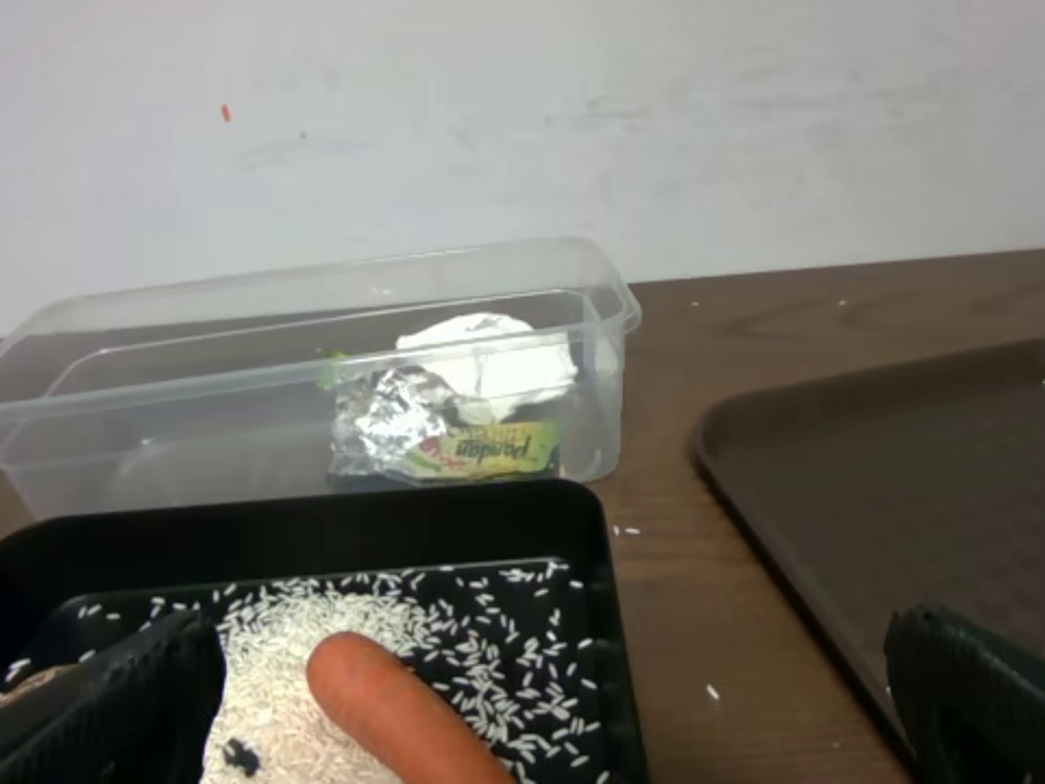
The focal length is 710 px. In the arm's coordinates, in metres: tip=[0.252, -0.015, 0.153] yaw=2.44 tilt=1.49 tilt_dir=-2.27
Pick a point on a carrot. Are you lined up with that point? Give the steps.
Carrot: at (373, 697)
Where the gripper would land if it went straight down: below the picture
Error right in the picture ≈ -0.067 m
Error up in the picture ≈ 0.086 m
Picture right, in the arm's axes = (cos(yaw), sin(yaw)) = (cos(2.44), sin(2.44)) = (-0.764, 0.645)
Picture up, in the arm's axes = (-sin(yaw), cos(yaw)) = (-0.645, -0.764)
Move = error right * picture right + error up * picture up = -0.067 * (-0.764, 0.645) + 0.086 * (-0.645, -0.764) = (-0.004, -0.109) m
Target = tip + move = (0.252, -0.015) + (-0.004, -0.109) = (0.248, -0.124) m
Length of the move = sqrt((-0.004)^2 + (-0.109)^2) = 0.109 m
Lined up (within 0.02 m)? 0.109 >= 0.02, so no
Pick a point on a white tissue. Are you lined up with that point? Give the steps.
White tissue: at (514, 373)
Where the gripper would land if it went straight down: below the picture
Error right in the picture ≈ -0.023 m
Error up in the picture ≈ 0.227 m
Picture right, in the arm's axes = (cos(yaw), sin(yaw)) = (cos(2.44), sin(2.44)) = (-0.764, 0.645)
Picture up, in the arm's axes = (-sin(yaw), cos(yaw)) = (-0.645, -0.764)
Move = error right * picture right + error up * picture up = -0.023 * (-0.764, 0.645) + 0.227 * (-0.645, -0.764) = (-0.129, -0.188) m
Target = tip + move = (0.252, -0.015) + (-0.129, -0.188) = (0.123, -0.203) m
Length of the move = sqrt((-0.129)^2 + (-0.188)^2) = 0.228 m
Lined up (within 0.02 m)? 0.228 >= 0.02, so no
